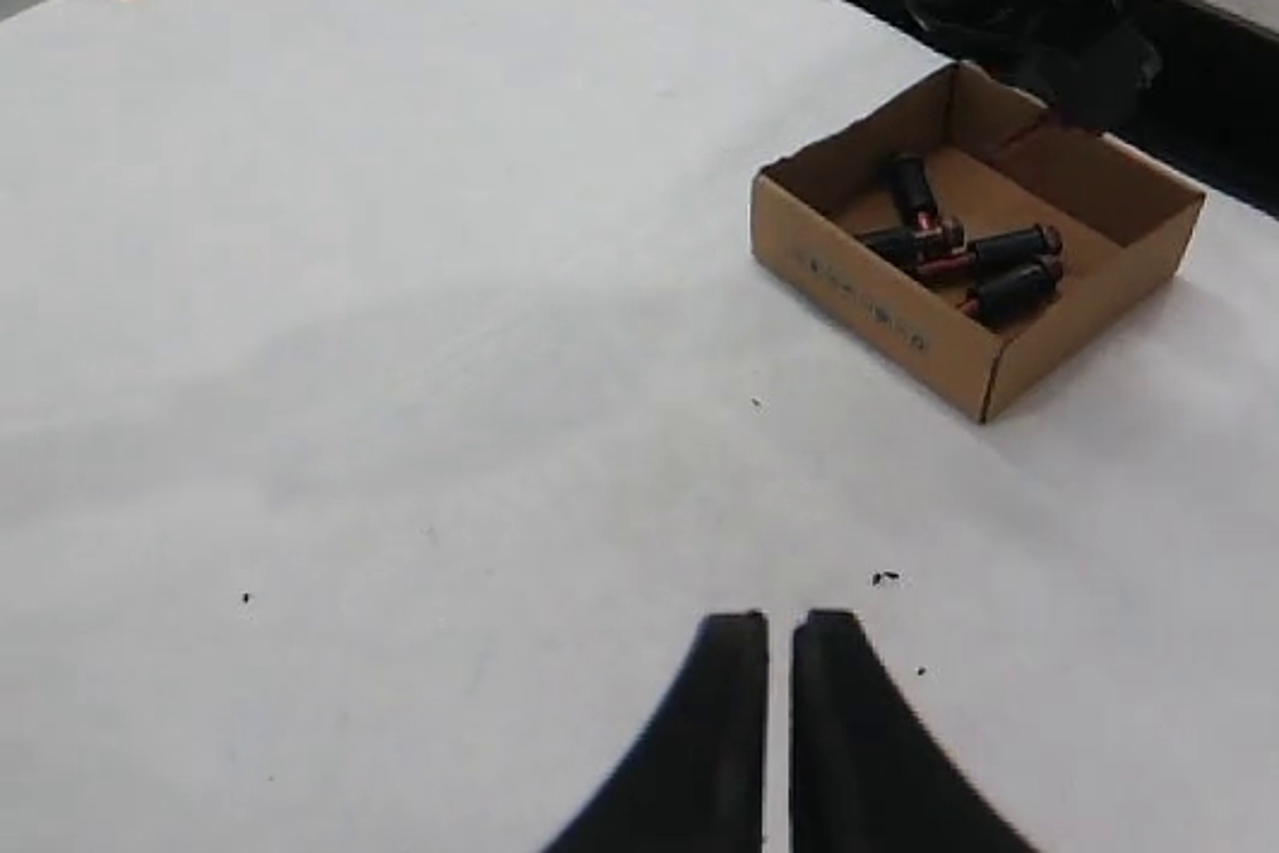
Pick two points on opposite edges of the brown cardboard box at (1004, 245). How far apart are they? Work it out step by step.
Real size ≈ 16.0 cm
Opposite edges: (844, 130), (1111, 322)
Apparent size = √((1111 − 844)² + (322 − 130)²) = 329 px
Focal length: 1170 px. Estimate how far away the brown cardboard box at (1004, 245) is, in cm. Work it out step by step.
Depth = focal length × real size ÷ apparent size = 1170 × 16.0 ÷ 329 = 56.9 cm
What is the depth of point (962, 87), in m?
0.618
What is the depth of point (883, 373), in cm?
53.0
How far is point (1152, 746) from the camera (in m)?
0.417
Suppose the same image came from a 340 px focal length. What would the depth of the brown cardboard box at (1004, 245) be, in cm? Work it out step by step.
Depth = focal length × real size ÷ apparent size = 340 × 16.0 ÷ 329 = 16.5 cm
